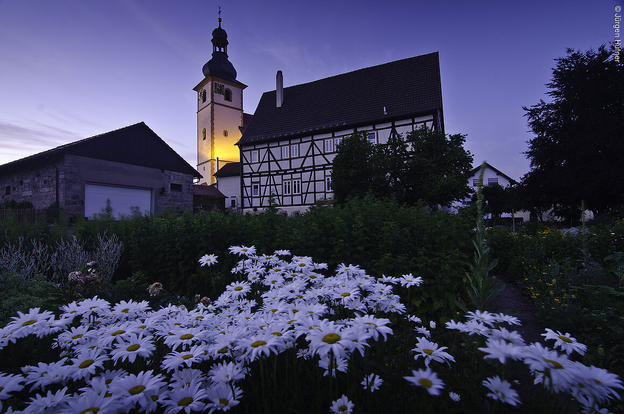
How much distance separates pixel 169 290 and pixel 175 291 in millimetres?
135

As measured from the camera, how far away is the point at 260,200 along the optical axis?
924 inches

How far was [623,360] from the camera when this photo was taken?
2.38 metres

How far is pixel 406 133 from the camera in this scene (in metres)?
17.6

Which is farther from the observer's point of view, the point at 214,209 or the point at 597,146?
the point at 597,146

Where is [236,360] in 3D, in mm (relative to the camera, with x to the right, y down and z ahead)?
(-333, 684, 1290)

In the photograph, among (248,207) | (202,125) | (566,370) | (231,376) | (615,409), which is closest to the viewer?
(566,370)

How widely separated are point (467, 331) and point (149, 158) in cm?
1785

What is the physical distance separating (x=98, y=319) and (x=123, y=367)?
0.28m

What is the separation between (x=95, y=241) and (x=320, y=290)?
20.2 feet

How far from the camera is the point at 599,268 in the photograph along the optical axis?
13.3 feet

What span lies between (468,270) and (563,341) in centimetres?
312

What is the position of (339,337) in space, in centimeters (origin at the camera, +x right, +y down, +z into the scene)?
(10, 47, 104)

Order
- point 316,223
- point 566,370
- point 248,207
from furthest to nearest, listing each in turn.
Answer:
1. point 248,207
2. point 316,223
3. point 566,370

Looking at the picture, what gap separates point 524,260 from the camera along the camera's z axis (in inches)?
232

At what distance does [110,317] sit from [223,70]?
39282mm

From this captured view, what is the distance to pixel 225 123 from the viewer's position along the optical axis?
118 feet

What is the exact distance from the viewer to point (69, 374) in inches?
42.8

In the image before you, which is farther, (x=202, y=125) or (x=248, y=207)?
(x=202, y=125)

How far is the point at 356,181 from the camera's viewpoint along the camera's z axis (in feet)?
50.2

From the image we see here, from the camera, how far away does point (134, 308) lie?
1.61 metres

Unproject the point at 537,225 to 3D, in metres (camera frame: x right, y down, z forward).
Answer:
(10.15, 0.85, 13.05)

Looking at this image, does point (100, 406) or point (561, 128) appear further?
point (561, 128)
